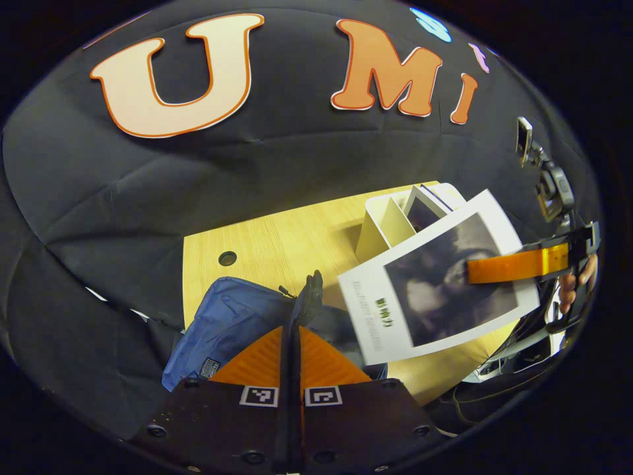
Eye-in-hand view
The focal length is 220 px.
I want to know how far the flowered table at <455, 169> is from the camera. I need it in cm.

I can't spot any flowered table.

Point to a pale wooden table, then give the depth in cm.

<271, 247>, 62.7 centimeters

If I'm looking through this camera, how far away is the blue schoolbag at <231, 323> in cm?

35.5 centimeters.

